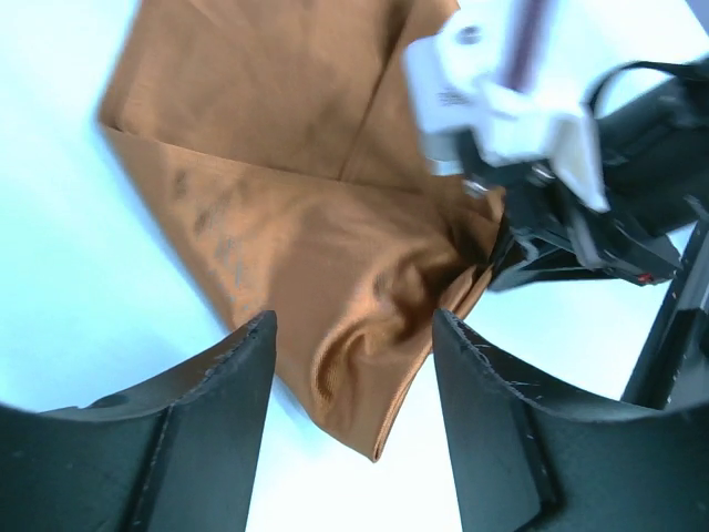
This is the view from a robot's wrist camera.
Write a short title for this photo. Robot Grippers at Work on Fabric
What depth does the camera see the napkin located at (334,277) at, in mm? 223 mm
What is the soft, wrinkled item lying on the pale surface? A brown cloth
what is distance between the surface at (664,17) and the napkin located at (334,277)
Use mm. 479 mm
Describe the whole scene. A brown piece of fabric lies partly folded on a pale, nearly white surface. A black and white robotic device reaches in from the right and touches the fabric's edge, while two dark gripper fingers show at the bottom of the view.
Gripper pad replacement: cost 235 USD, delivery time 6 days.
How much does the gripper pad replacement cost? The gripper pad replacement costs 235 USD.
